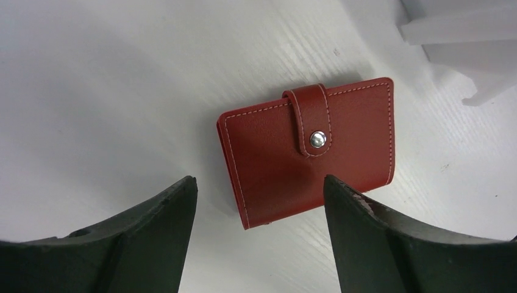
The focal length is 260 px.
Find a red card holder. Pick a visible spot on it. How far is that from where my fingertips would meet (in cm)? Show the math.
Where the fingertips would meet: pixel (259, 180), depth ≈ 14.9 cm
Red card holder: pixel (307, 135), depth ≈ 14.7 cm
Ahead = object depth - fingertip depth = 14.7 - 14.9 = -0.2 cm
Right of the fingertips ≈ 2.7 cm
Down from the fingertips ≈ -2.5 cm
Distance = √(ahead² + right² + down²) = √((-0.2)² + 2.7² + (-2.5)²) = 3.7 cm
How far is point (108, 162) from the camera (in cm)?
14.8
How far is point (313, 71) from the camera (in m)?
0.161
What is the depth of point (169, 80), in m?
0.142
